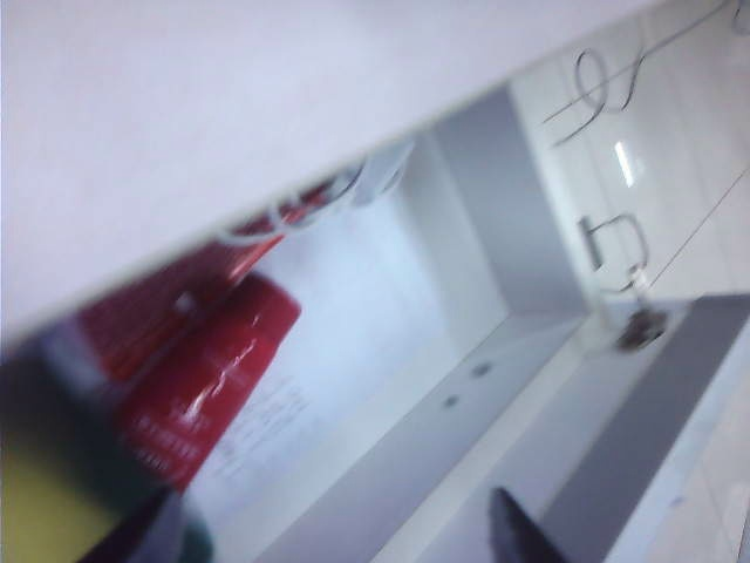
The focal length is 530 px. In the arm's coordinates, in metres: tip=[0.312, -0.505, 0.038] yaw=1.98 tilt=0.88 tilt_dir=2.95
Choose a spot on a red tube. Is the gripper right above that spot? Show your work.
Red tube: pixel (204, 381)
Spot straight below the gripper: (149, 428)
Error right in the image: about 0.019 m
Error up in the image: about 0.018 m
Image right, in the arm's axes = (cos(yaw), sin(yaw)) = (cos(1.98), sin(1.98)) = (-0.398, 0.917)
Image up, in the arm's axes = (-sin(yaw), cos(yaw)) = (-0.917, -0.398)
Move = error right * image right + error up * image up = 0.019 * (-0.398, 0.917) + 0.018 * (-0.917, -0.398) = (-0.024, 0.010) m
Goal = tip + move = (0.312, -0.505) + (-0.024, 0.010) = (0.288, -0.495) m
Distance to move = sqrt((-0.024)^2 + 0.010^2) = 0.026 m
Lined up (within 0.02 m)? 0.026 >= 0.02, so no
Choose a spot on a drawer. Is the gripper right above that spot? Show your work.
Drawer: pixel (492, 386)
Spot straight below the gripper: (149, 428)
Error right in the image: about 0.187 m
Error up in the image: about 0.019 m
Image right, in the arm's axes = (cos(yaw), sin(yaw)) = (cos(1.98), sin(1.98)) = (-0.398, 0.917)
Image up, in the arm's axes = (-sin(yaw), cos(yaw)) = (-0.917, -0.398)
Move = error right * image right + error up * image up = 0.187 * (-0.398, 0.917) + 0.019 * (-0.917, -0.398) = (-0.092, 0.164) m
Goal = tip + move = (0.312, -0.505) + (-0.092, 0.164) = (0.220, -0.341) m
Distance to move = sqrt((-0.092)^2 + 0.164^2) = 0.188 m
Lined up (within 0.02 m)? 0.188 >= 0.02, so no
